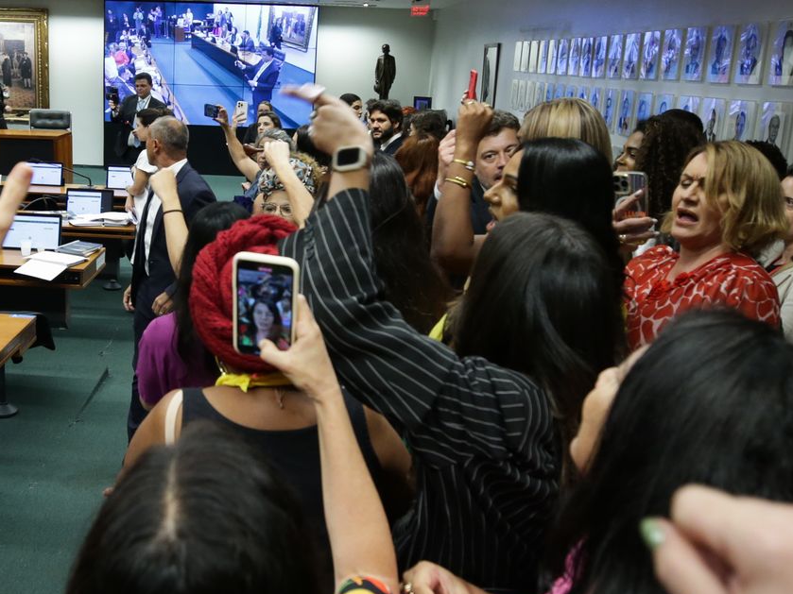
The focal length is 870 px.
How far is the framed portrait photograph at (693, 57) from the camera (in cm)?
599.6
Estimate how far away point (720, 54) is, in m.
5.59
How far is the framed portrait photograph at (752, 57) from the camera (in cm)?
518.8
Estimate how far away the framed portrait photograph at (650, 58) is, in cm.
683.2
